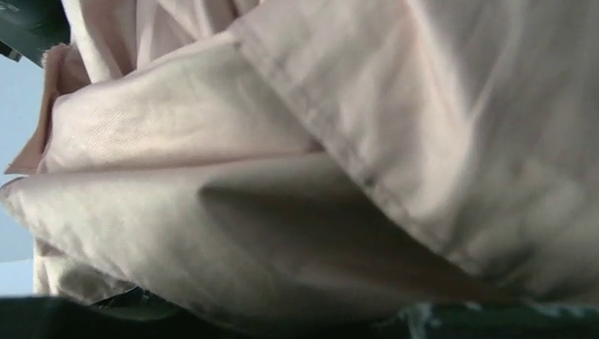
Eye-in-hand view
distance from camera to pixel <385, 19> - 0.06 m.
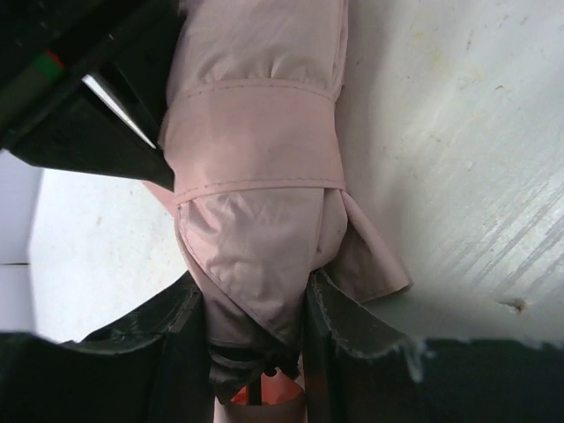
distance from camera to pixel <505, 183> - 0.10 m.
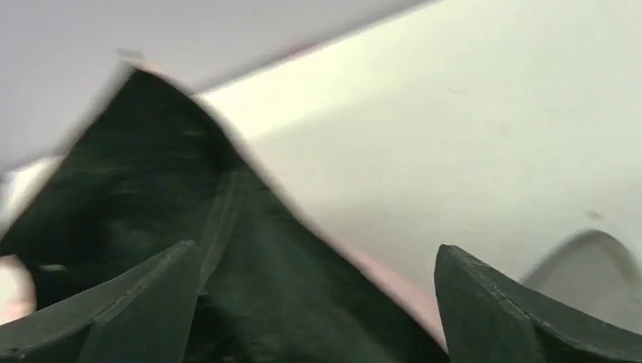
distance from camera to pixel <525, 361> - 0.08 m.
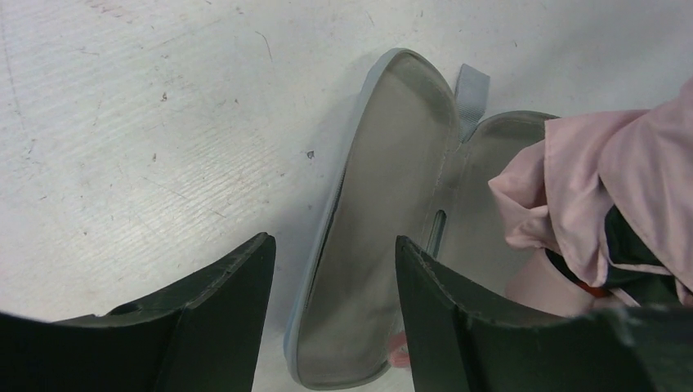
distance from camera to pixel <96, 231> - 0.18 m.
